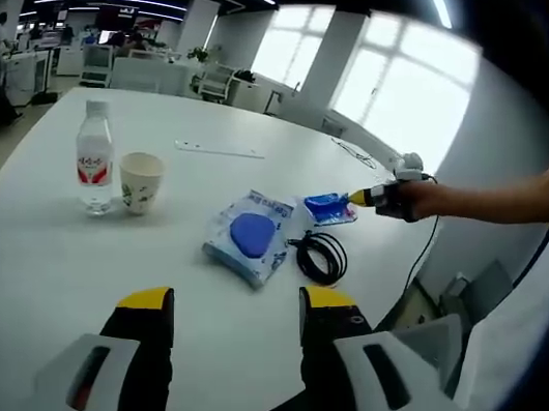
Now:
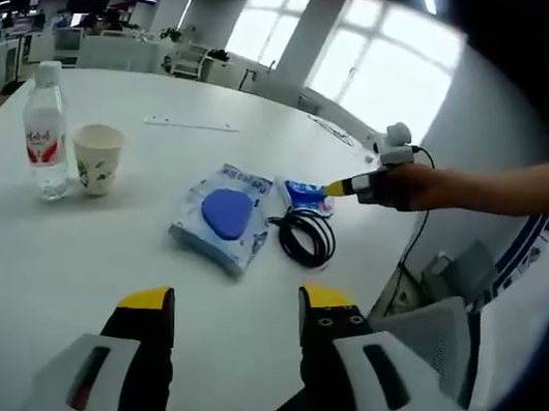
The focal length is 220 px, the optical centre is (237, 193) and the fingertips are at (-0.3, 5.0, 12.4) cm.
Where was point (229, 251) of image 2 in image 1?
[252, 267]
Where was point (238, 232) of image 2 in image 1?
[261, 251]
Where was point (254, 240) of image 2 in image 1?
[274, 259]
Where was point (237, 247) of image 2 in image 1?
[259, 265]
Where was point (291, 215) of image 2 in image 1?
[309, 238]
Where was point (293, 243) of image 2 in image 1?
[309, 263]
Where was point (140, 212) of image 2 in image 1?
[175, 231]
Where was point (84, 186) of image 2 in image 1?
[127, 206]
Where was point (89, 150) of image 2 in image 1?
[134, 176]
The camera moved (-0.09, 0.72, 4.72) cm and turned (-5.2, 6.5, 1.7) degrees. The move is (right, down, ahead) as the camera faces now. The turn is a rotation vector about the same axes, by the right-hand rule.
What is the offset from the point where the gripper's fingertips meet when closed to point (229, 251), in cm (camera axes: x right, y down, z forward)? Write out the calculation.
Match in image 1: (252, 267)
Lens distortion: small
With the camera's turn undone = (252, 267) rotated by (5.2, -6.5, -1.7) degrees = (229, 245)
Parallax in y = 245 - 251 = -6 px, too small to triangulate
Depth ≈ 26.9 cm
Right of the camera = (x - centre x) × depth / focal length = (229 - 237) × 26.9 / 220 = -1.0 cm
Down from the camera = (y - centre y) × depth / focal length = (251 - 193) × 26.9 / 220 = 7.1 cm
Offset = (right, down, depth) - fingertips = (-1.0, 7.1, 26.9) - (-0.3, 5.0, 12.4) = (-0.7, 2.1, 14.5) cm
Is that point where the fingertips would close? no
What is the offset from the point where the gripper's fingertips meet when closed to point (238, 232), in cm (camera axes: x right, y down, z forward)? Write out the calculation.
Match in image 1: (261, 251)
Lens distortion: small
With the camera's turn undone = (261, 251) rotated by (5.2, -6.5, -1.7) degrees = (237, 229)
Parallax in y = 229 - 232 = -3 px, too small to triangulate
Depth ≈ 30.0 cm
Right of the camera = (x - centre x) × depth / focal length = (238 - 237) × 30.0 / 220 = 0.1 cm
Down from the camera = (y - centre y) × depth / focal length = (232 - 193) × 30.0 / 220 = 5.3 cm
Offset = (right, down, depth) - fingertips = (0.1, 5.3, 30.0) - (-0.3, 5.0, 12.4) = (0.4, 0.3, 17.6) cm
Is that point where the fingertips would close? no
